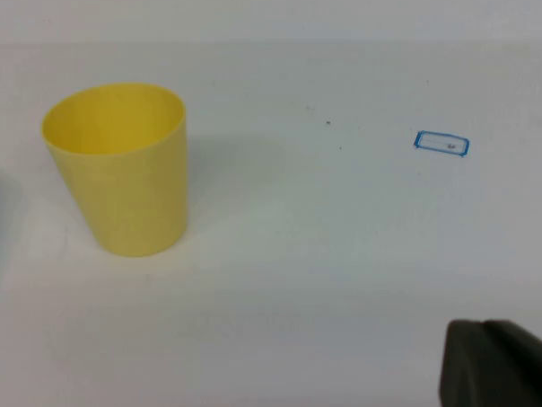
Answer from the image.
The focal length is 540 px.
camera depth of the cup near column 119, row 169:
27 centimeters.
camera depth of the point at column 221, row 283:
30 centimeters.
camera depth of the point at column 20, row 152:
40 centimeters.
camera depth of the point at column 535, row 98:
43 centimeters.
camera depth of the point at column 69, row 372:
26 centimeters.
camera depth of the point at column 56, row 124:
30 centimeters.
